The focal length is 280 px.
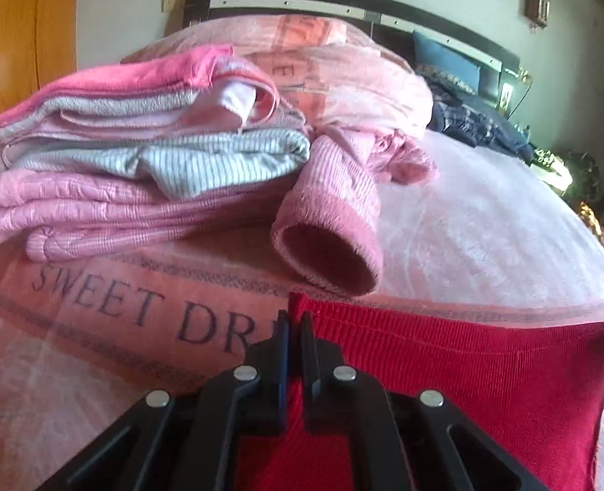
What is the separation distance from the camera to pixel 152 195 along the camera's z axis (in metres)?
0.254

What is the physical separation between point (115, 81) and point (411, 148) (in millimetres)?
596

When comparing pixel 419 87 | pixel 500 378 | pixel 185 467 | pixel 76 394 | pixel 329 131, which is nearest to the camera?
pixel 185 467

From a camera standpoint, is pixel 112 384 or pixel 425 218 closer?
pixel 112 384

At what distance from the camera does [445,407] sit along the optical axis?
2.20 inches

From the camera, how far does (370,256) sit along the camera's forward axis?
0.244m

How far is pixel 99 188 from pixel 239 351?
214 mm

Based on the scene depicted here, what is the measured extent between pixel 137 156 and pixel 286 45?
0.535 m

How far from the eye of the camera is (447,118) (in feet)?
2.915

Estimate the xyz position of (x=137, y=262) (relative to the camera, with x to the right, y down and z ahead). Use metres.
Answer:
(-0.180, 0.018, 0.268)

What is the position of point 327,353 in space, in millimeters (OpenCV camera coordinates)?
(9, 36, 88)

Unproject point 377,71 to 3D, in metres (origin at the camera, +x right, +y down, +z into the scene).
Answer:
(0.177, -0.400, 0.538)

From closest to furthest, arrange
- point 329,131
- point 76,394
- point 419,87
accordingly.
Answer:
1. point 76,394
2. point 329,131
3. point 419,87

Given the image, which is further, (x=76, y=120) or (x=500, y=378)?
(x=76, y=120)

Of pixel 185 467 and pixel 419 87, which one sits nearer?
pixel 185 467

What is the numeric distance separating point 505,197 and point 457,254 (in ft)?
1.306

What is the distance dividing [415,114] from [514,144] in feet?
2.581

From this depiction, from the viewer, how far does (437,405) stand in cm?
5.7

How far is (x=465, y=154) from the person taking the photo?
0.783 meters

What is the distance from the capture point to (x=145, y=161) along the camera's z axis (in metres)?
0.230

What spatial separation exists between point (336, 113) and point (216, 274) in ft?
1.347

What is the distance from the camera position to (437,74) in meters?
1.056

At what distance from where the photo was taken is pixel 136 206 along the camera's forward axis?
0.254 metres
